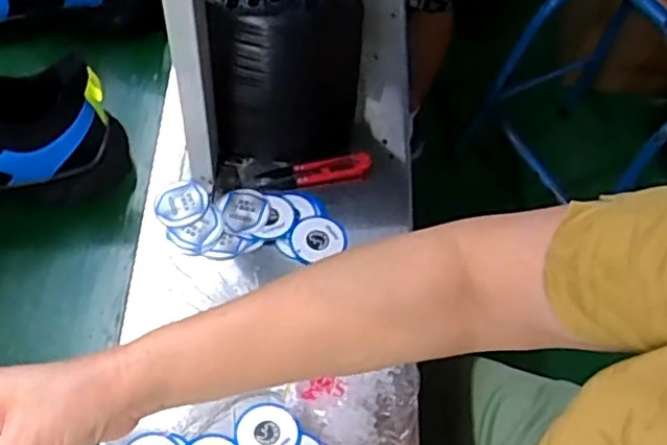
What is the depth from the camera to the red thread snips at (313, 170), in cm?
60.7
